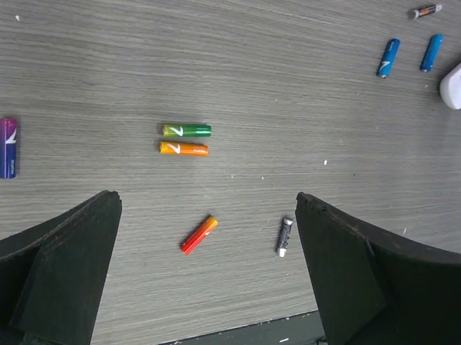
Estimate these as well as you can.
how much to nudge the hand left or right for the thin shiny battery seen at (435, 42) -> 10.4 in to the right.
Please check if the fingers are aligned to the orange battery seen at (211, 223) within 2 in. -> No.
would 1.2 in of forward travel leave the gripper short of the orange battery seen at (211, 223) -> Yes.
Quick check: fingertips to the thin shiny battery seen at (435, 42), along the approach axis, how far? -> 9.8 in.
